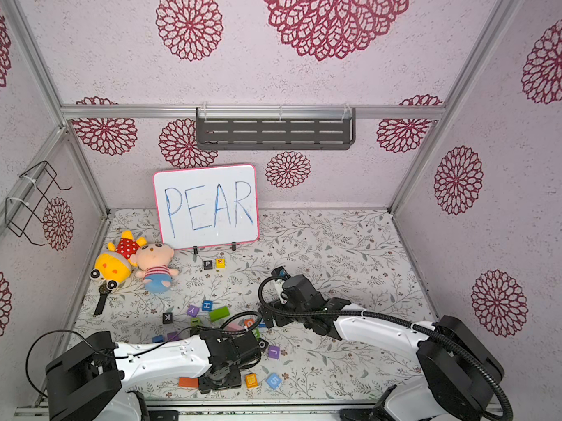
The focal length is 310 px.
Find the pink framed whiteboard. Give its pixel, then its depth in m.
(208, 206), 1.062 m
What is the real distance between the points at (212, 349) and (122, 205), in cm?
87.5
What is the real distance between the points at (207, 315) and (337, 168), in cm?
71.3
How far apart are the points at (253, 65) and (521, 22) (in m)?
0.642
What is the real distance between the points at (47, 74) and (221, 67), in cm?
49.1
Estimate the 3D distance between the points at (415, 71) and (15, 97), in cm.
108.9
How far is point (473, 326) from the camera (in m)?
0.873
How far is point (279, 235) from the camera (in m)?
1.160
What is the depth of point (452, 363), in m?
0.441
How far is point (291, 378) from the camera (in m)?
0.833
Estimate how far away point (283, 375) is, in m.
0.835
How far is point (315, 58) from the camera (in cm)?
84.9
